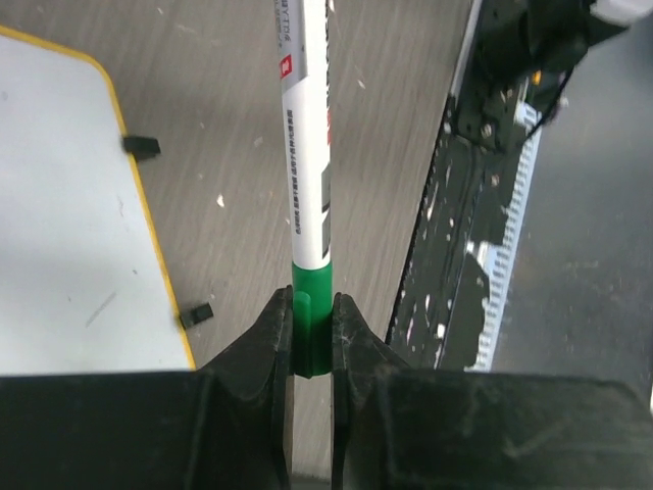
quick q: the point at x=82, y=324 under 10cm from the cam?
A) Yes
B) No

B

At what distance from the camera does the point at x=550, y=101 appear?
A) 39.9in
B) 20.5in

B

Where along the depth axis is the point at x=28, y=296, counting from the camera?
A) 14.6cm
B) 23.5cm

B

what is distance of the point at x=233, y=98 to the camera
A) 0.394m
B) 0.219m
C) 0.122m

A

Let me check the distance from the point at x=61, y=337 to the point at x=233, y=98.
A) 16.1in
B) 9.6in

B

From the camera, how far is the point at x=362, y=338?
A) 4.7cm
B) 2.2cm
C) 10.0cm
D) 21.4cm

C

